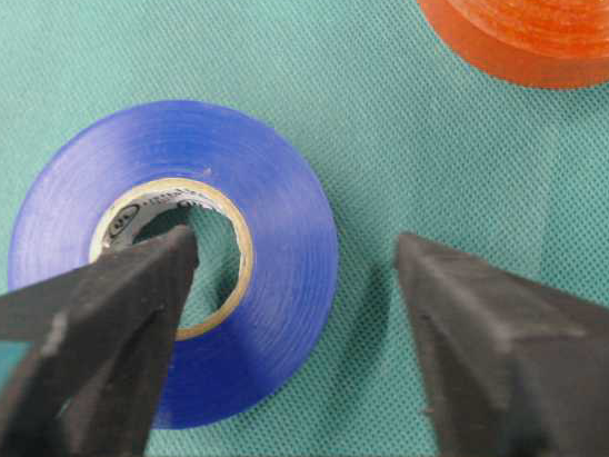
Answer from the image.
(1) If I drew a straight line from the blue roll at [288, 250] to the orange-red roll at [532, 17], how long would it be (centimeters)?
Solution: 7.7 cm
(2) What depth does the camera see the blue roll at [288, 250] at (centimeters)?
Solution: 15.8 cm
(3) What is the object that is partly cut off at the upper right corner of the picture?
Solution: It is an orange-red roll that appears to be tape.
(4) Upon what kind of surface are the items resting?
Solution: The items are resting on a teal-green surface with a woven, fabric-like texture.
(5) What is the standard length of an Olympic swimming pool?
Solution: An Olympic swimming pool is 50 metres long.
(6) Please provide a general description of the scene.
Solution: A blue roll of tape lies on a teal-green textured surface, with part of an orange-red roll visible near the edge of the view. Two dark, blurred gripper fingers extend into the image from below.
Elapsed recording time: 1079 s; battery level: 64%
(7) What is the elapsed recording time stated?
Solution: 1079 seconds
(8) What's the camera depth reading for the orange-red roll at [532, 17] (centimeters)?
Solution: 16.5 cm
